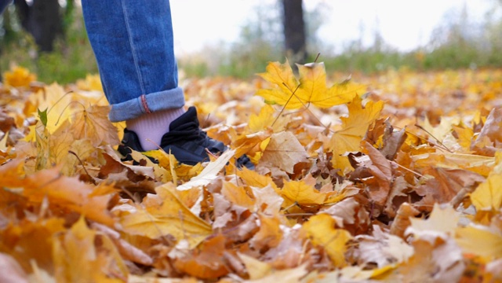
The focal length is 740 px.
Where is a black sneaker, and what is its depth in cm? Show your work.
Location: (183, 142)
Endpoints: (123, 137), (249, 158)
Span in pixels = sqrt((249 - 123)^2 + (158 - 137)^2) = 128 px
Real span ≈ 25.0 cm
Depth = focal length * real span / span in pixels = 740 * 25.0 / 128 = 144.5 cm
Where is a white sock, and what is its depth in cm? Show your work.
Location: (153, 126)
Endpoints: (138, 136), (183, 108)
Span in pixels = sqrt((183 - 138)^2 + (136 - 108)^2) = 53 px
Real span ≈ 10.6 cm
Depth = focal length * real span / span in pixels = 740 * 10.6 / 53 = 148.0 cm
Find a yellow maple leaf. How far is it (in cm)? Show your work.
Location: (304, 86)
Endpoints: (258, 75), (361, 93)
Span in pixels = sqrt((361 - 258)^2 + (93 - 75)^2) = 105 px
Real span ≈ 20.0 cm
Depth = focal length * real span / span in pixels = 740 * 20.0 / 105 = 141.0 cm
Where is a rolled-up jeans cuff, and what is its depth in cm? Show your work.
Location: (147, 104)
Endpoints: (108, 115), (183, 94)
Span in pixels = sqrt((183 - 108)^2 + (115 - 94)^2) = 78 px
Real span ≈ 15.1 cm
Depth = focal length * real span / span in pixels = 740 * 15.1 / 78 = 143.3 cm
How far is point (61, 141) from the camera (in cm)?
130.6
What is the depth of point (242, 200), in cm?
116.5
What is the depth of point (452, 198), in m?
1.18
